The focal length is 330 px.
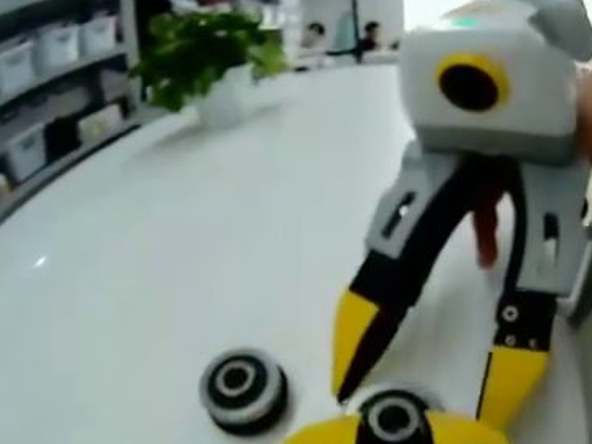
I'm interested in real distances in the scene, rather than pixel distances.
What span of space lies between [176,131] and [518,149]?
2.885 ft

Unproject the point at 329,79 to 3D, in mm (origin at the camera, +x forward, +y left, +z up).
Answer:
(1180, -98, 533)

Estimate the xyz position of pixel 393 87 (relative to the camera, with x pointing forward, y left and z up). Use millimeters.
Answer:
(854, -250, 379)

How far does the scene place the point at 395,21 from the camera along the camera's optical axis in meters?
4.16

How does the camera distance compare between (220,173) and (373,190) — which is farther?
(220,173)

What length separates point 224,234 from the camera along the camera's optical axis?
11.98 inches

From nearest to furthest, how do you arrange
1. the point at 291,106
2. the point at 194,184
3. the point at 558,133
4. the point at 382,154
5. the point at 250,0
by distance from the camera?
the point at 558,133
the point at 382,154
the point at 194,184
the point at 291,106
the point at 250,0

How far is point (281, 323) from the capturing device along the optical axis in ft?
0.64

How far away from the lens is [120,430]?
0.484 ft

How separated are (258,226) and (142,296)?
4.68 inches

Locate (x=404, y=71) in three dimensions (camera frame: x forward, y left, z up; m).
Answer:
(0.118, -0.039, 0.060)

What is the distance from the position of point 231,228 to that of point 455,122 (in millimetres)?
233

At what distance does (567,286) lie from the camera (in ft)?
0.30

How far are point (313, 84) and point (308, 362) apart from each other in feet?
3.65

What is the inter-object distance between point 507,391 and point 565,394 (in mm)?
59

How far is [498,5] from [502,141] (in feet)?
0.19

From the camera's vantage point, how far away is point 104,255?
0.33m

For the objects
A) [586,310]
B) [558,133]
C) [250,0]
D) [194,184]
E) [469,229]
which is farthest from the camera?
[250,0]

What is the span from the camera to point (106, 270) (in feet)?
0.99

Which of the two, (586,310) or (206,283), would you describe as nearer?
(586,310)

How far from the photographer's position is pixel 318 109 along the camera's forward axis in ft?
2.30

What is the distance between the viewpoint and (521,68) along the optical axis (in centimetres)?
8.7

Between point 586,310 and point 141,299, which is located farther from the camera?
point 141,299
